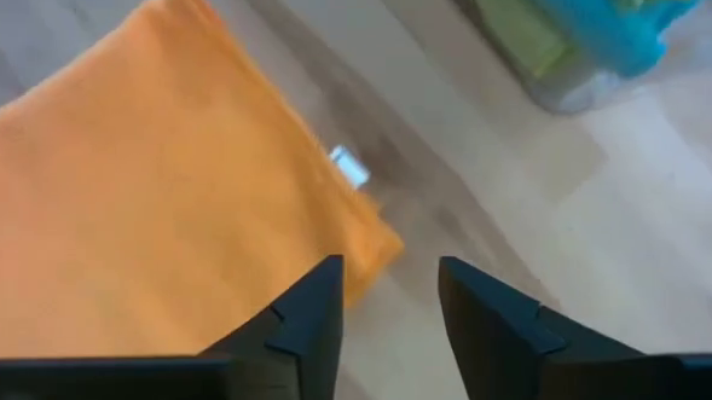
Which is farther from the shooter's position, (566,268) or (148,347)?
(566,268)

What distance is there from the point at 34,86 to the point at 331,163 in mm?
137

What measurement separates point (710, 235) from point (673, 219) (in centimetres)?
2.4

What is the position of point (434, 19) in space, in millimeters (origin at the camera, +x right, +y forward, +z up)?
(41, 204, 94)

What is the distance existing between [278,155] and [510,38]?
12.7cm

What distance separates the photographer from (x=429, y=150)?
19.6 cm

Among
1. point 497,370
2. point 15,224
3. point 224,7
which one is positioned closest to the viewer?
point 497,370

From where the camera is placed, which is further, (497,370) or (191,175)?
(191,175)

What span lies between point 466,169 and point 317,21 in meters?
0.105

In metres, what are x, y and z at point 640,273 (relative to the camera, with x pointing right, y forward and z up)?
(0.152, 0.204, -0.039)

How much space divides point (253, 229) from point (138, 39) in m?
0.096

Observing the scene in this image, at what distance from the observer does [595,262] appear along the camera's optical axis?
20.1cm

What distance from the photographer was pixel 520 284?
0.640 ft

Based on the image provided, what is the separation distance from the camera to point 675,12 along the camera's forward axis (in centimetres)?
15.3

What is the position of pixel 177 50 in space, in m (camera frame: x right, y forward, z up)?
(-0.079, 0.176, 0.066)

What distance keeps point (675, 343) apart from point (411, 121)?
0.184 m

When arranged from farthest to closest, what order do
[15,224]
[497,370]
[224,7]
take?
[224,7]
[15,224]
[497,370]

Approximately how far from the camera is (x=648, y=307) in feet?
0.664

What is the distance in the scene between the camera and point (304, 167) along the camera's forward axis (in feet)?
0.573

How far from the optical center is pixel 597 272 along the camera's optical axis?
201 millimetres

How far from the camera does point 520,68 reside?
0.662 ft

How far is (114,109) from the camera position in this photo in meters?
0.171
